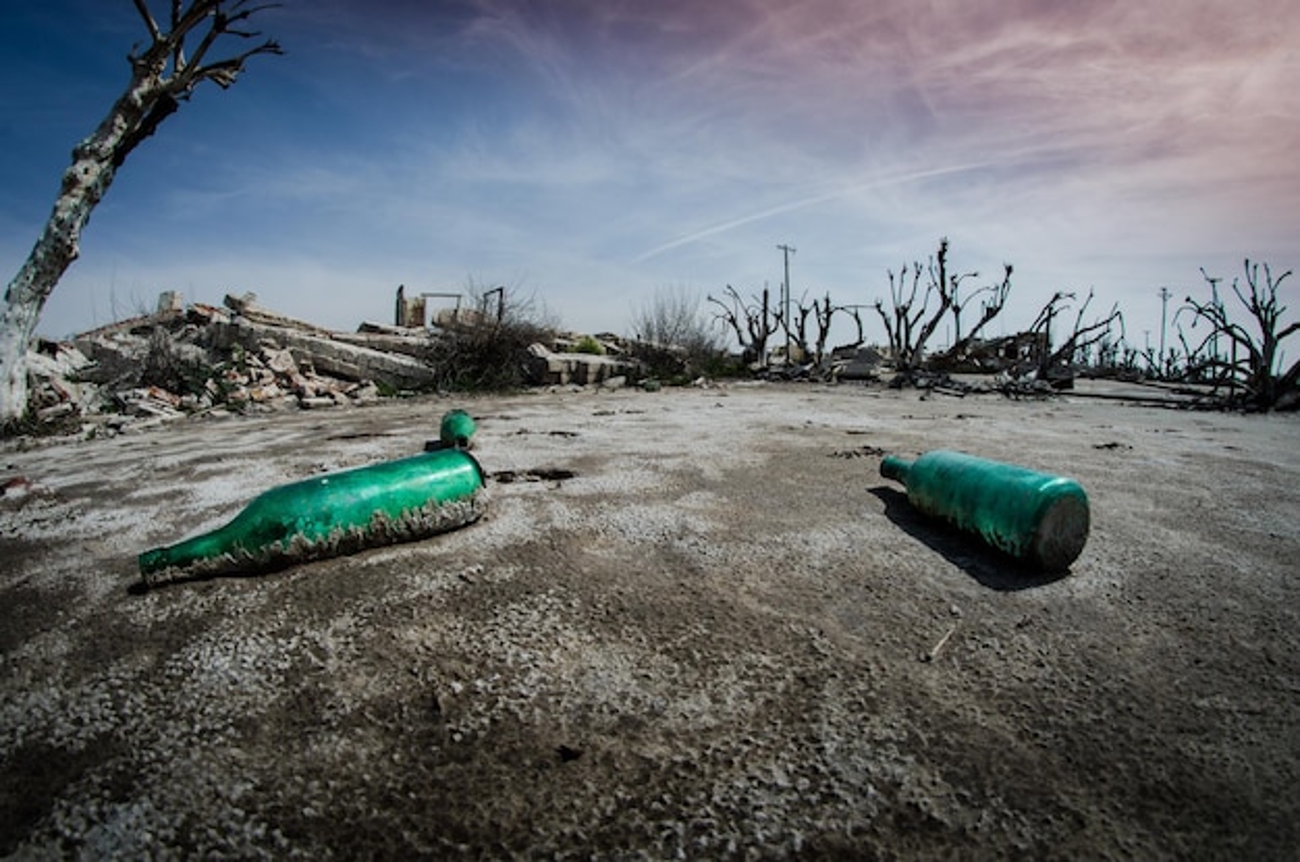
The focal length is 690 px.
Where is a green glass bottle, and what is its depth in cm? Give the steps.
Pixel: (331, 516)
Opposite edges: (140, 570), (480, 478)
Size in the image = √((480 - 140)² + (570 - 478)²) = 352 px
Actual size ≈ 28.0 cm
Distance from the camera = focal length × actual size / size in the image = 690 × 28.0 / 352 = 54.9 cm
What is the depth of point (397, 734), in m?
0.419
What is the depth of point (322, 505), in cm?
54.0
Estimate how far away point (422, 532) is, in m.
0.580
